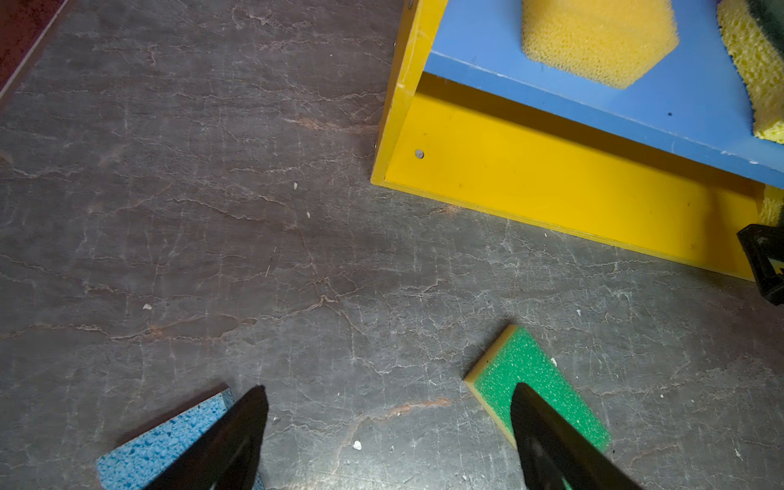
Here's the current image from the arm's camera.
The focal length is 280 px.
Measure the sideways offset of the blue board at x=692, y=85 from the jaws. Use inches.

7.6 in to the right

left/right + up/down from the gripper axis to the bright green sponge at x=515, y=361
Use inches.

4.3 in to the right, 4.1 in down

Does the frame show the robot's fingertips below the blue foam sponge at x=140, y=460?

no

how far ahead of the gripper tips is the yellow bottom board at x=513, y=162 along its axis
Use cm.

about 24.0 cm

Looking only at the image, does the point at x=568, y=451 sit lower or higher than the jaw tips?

lower

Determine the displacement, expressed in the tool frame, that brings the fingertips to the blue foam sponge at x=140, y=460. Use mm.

160 mm to the left, 109 mm down, 36 mm forward

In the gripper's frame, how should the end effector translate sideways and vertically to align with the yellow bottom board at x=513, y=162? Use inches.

5.3 in to the right, 1.0 in up

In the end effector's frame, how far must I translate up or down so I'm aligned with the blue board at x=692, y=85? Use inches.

3.6 in up

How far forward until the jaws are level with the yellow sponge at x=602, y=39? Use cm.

about 10.1 cm

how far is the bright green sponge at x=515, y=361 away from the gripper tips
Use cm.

about 18.3 cm

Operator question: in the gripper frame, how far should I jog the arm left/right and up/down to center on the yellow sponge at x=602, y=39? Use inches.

4.2 in to the right, 4.3 in up

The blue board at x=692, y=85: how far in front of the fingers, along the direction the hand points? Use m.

about 0.136 m

